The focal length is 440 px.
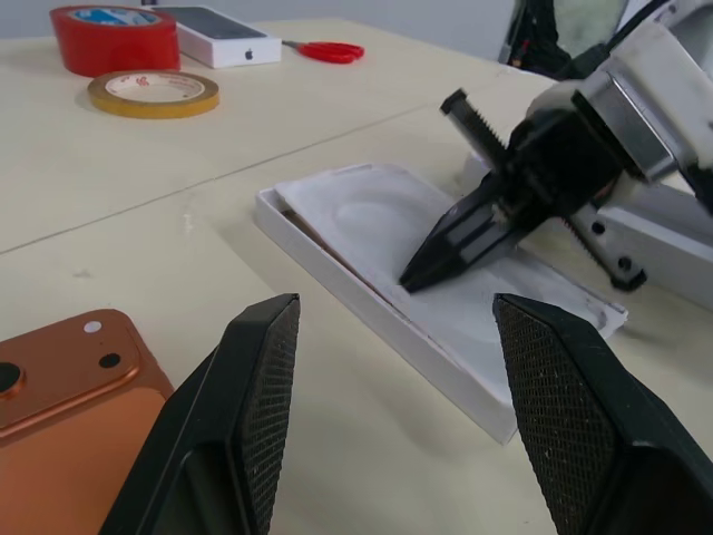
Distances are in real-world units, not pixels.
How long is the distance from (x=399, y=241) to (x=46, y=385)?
165 millimetres

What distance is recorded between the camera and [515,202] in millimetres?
201

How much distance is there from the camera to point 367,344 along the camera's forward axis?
187 mm

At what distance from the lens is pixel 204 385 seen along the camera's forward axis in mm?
65

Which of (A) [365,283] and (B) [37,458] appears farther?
(A) [365,283]

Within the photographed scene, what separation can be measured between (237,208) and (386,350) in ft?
0.433

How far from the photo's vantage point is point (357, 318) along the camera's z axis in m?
0.198

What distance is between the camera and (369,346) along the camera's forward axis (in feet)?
0.612

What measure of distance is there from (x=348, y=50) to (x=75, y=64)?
33.0cm

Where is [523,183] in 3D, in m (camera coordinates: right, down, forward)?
(0.074, -0.040, 0.196)

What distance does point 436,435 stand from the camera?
158mm

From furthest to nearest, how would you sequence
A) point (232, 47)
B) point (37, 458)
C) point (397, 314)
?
1. point (232, 47)
2. point (397, 314)
3. point (37, 458)

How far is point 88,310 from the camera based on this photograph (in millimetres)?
184

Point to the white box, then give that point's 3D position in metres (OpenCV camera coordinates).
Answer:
(387, 319), at (0.013, 0.020, 0.189)

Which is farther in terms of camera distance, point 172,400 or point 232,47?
point 232,47

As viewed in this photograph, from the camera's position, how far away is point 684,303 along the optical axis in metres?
0.235

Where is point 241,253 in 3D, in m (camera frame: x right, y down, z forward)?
(-0.060, -0.010, 0.228)
